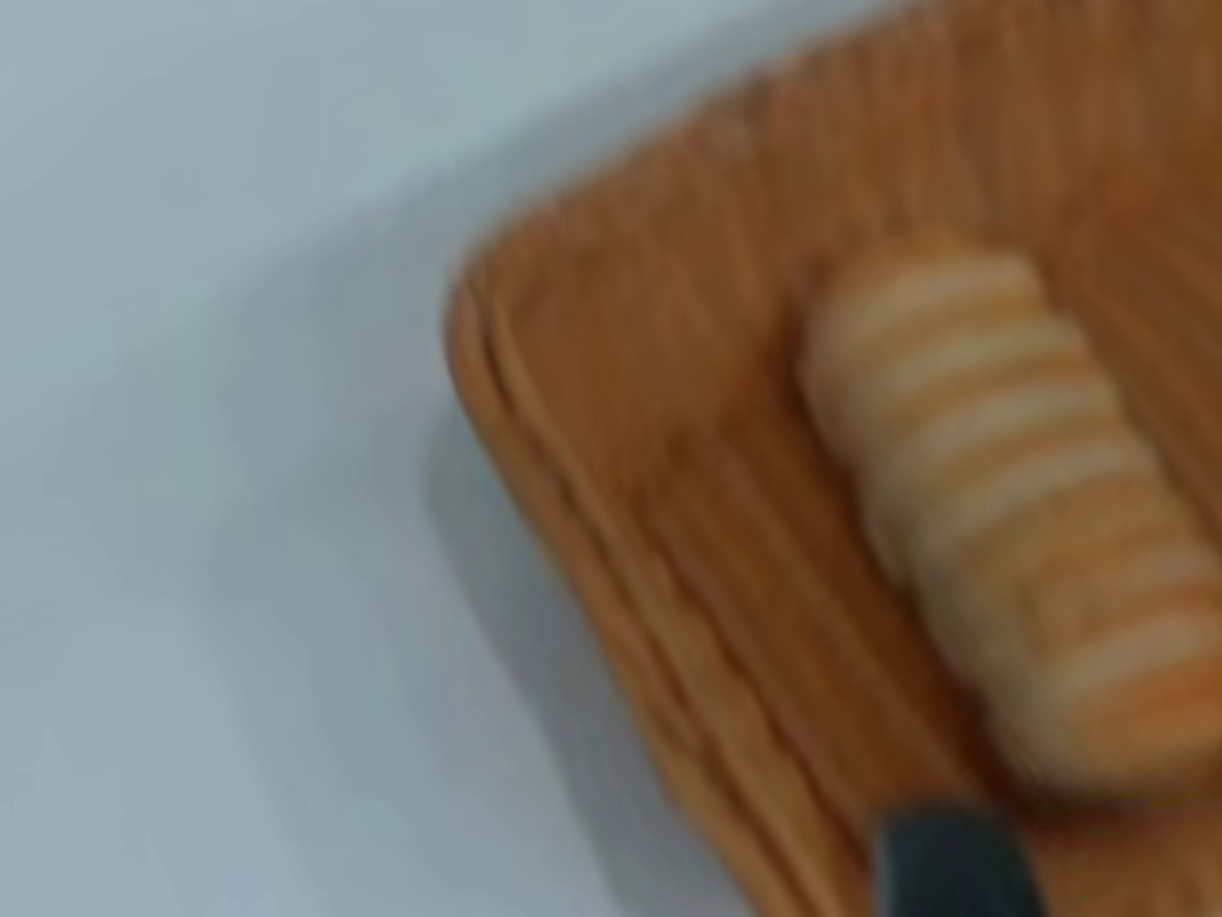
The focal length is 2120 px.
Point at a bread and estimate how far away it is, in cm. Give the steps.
Pixel: (1032, 515)
Endpoints: (869, 263), (1185, 778)
Size in pixels = √((1185 - 869)² + (778 - 263)²) = 604 px
Real size ≈ 14.1 cm
Depth = focal length · real size / size in pixels = 2120 · 14.1 / 604 = 49.5 cm
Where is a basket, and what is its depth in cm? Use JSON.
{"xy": [605, 522], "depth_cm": 42.0}
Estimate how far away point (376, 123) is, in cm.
56.3
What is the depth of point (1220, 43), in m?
0.54
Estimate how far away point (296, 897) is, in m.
0.48
